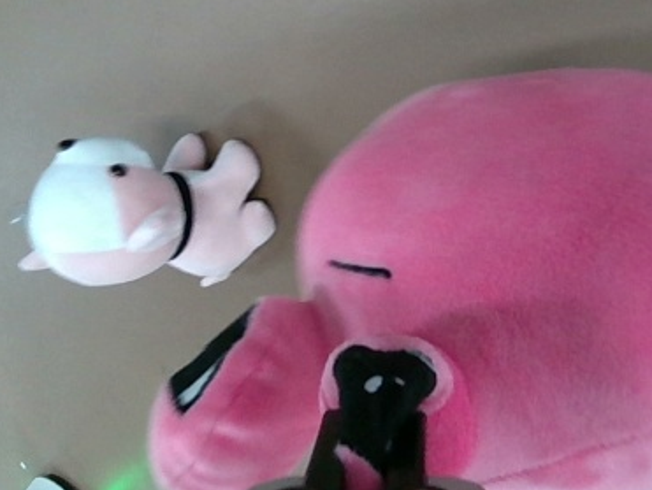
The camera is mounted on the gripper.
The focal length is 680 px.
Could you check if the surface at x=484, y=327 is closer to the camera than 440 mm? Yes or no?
yes

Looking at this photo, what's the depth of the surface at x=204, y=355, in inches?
about 8.1 in

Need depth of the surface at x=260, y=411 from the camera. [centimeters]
about 18.8 cm

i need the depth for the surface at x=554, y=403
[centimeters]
about 18.2 cm

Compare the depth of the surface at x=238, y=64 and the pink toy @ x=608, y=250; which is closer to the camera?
the pink toy @ x=608, y=250

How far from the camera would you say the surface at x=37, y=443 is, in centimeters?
about 115.6 cm

